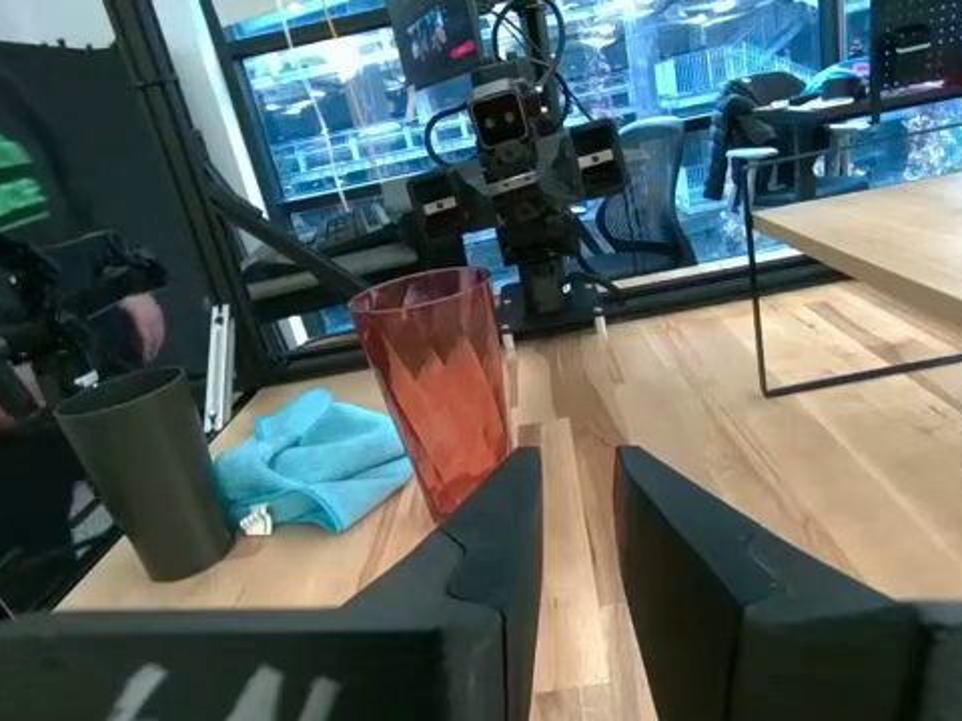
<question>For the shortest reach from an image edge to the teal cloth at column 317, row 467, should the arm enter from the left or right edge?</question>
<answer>left</answer>
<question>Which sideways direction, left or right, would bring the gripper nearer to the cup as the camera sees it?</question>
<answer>left</answer>
